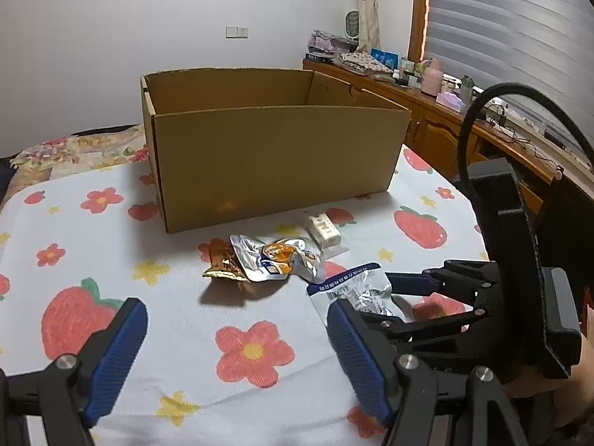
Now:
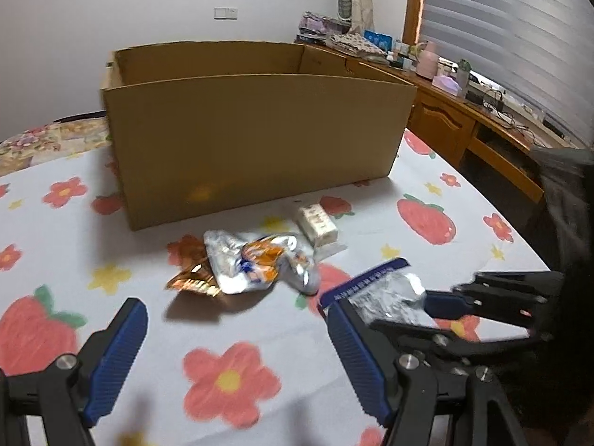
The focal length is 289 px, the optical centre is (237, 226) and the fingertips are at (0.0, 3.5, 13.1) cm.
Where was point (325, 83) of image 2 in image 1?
[331, 112]
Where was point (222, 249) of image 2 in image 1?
[245, 249]
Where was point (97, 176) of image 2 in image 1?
[131, 187]
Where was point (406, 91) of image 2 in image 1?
[401, 116]
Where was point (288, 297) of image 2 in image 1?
[300, 287]
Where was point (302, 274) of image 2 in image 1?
[311, 268]
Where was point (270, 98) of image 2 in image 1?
[285, 127]
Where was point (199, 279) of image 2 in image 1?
[228, 271]
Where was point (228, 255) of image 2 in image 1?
[250, 254]
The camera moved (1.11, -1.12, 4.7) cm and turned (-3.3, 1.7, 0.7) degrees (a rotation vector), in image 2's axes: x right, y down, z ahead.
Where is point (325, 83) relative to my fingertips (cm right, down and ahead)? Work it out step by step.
Match in image 1: (331, 112)
Lens distortion: too large to triangulate
Depth ≈ 20.1 cm
Right of the camera ≈ 7.0 cm
Down from the camera ≈ -11.3 cm
Offset = (right, down, depth) − fingertips = (7.0, -11.3, 20.1) − (0.0, 3.5, 13.1) = (7.0, -14.8, 7.0) cm
Between the fingers? no
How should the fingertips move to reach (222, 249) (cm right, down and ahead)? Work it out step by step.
Match in image 1: (245, 249)
Lens distortion: small
With the camera's turn undone = (245, 249) rotated by (3.3, -1.7, -0.7) degrees = (237, 232)
Disparity in y = 232 − 249 = -17 px
Pixels from centre = 232 − 226 = 6 px
Depth = (focal length × move down − pixels from centre × move ahead) ÷ disparity = (289 × (-1.12) − 6 × 4.7) ÷ (-17) = (-323.68 − 28.2) ÷ (-17) = -351.88 ÷ (-17) = 20.7 cm
Right of the camera = (x − centre x) × depth ÷ focal length = (222 − 237) × 20.7 ÷ 289 = -1.1 cm
Down from the camera = (y − centre y) × depth ÷ focal length = (249 − 226) × 20.7 ÷ 289 = 1.6 cm
Offset = (right, down, depth) − fingertips = (-1.1, 1.6, 20.7) − (0.0, 3.5, 13.1) = (-1.1, -1.9, 7.6) cm
Between the fingers? no
